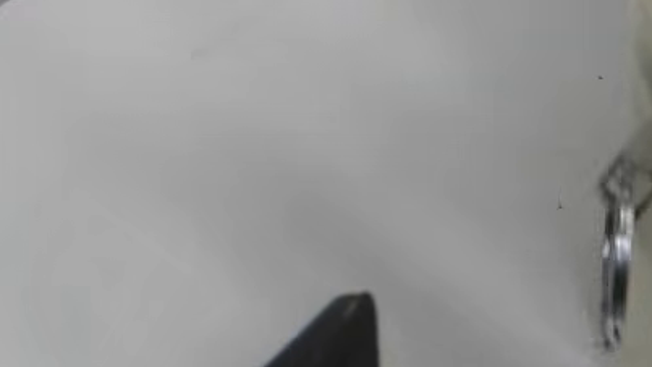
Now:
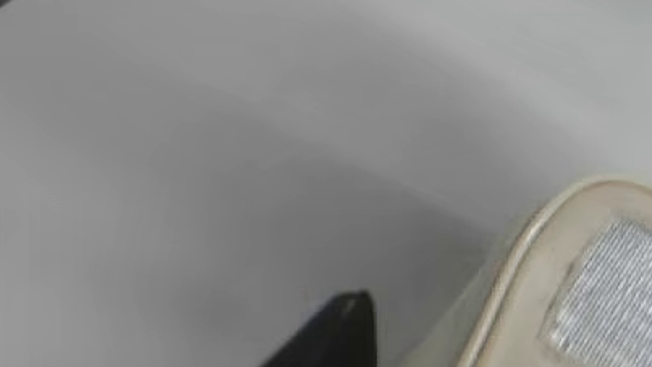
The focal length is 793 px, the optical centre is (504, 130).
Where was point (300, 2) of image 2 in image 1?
out of view
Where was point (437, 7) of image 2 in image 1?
out of view
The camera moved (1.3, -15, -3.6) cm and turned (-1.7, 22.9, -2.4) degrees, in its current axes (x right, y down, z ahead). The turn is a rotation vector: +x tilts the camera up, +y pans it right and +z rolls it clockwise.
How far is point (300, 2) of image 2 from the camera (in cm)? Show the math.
Match in image 1: out of view, so can't triangulate
Estimated depth ≈ 45.2 cm
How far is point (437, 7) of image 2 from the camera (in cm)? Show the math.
Match in image 1: out of view, so can't triangulate
Estimated depth ≈ 47.5 cm
